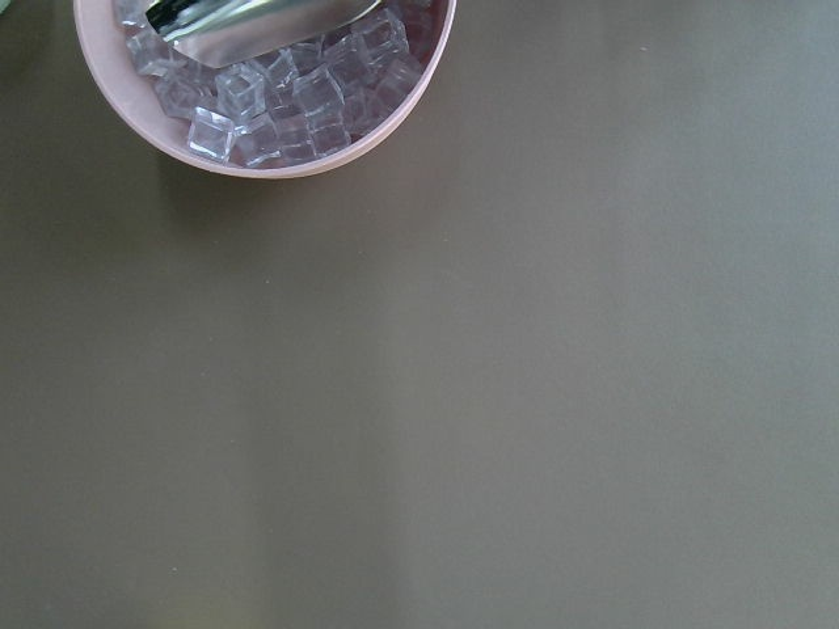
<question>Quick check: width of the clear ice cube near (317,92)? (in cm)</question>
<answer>Roughly 2.6 cm.</answer>
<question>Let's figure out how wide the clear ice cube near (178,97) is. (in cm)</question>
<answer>Roughly 2.8 cm.</answer>
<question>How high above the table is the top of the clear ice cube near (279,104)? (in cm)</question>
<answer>Roughly 6.0 cm.</answer>
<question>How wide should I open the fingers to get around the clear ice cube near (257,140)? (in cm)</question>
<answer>Roughly 2.5 cm.</answer>
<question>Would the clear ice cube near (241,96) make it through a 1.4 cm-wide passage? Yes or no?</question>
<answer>No.</answer>
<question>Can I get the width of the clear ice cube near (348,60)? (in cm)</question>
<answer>Roughly 2.3 cm.</answer>
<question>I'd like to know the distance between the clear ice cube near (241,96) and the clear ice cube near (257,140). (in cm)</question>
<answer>Roughly 2.6 cm.</answer>
